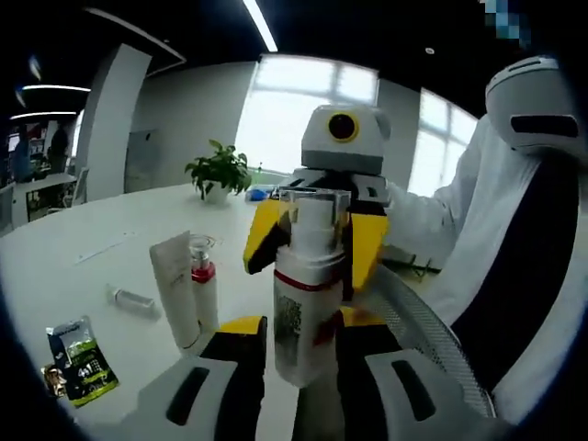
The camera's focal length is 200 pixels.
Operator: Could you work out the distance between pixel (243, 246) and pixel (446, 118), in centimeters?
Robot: 332.9 cm
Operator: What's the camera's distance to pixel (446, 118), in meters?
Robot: 2.067 m
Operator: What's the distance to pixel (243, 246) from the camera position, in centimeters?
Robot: 61.1 cm
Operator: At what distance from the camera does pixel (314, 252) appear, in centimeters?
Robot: 8.3 cm
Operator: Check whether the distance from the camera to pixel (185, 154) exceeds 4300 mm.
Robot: no
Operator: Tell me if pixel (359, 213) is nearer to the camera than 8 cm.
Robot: no
